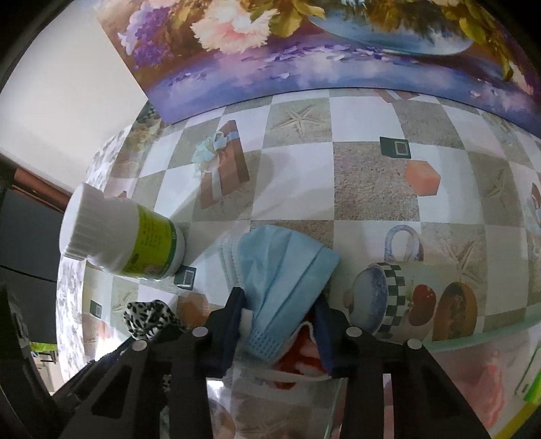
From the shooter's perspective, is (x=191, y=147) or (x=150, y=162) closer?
(x=191, y=147)

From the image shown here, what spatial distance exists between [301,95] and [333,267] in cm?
17.8

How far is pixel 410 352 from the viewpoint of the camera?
5.9cm

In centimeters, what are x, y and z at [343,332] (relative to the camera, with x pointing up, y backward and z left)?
(-4.0, -7.7, -2.9)

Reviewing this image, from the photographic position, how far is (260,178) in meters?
0.162

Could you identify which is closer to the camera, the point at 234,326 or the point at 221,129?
the point at 234,326

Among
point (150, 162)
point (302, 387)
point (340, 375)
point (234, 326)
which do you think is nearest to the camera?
point (340, 375)

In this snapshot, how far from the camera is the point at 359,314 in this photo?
0.375ft

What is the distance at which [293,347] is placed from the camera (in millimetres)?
98

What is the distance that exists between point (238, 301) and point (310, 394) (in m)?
0.084

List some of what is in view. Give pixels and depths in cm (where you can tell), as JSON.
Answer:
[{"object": "floral painting", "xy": [338, 51]}, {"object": "light blue face mask", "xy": [284, 267], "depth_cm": 10.9}]

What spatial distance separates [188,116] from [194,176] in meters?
0.115

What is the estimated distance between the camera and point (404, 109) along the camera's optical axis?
0.445 feet

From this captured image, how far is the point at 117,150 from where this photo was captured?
0.302 meters

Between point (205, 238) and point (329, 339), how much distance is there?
0.127m

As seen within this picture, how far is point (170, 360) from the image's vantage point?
0.201 feet

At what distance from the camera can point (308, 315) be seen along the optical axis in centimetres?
10.5

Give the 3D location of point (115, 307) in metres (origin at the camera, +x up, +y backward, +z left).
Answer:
(-0.083, -0.185, 0.191)
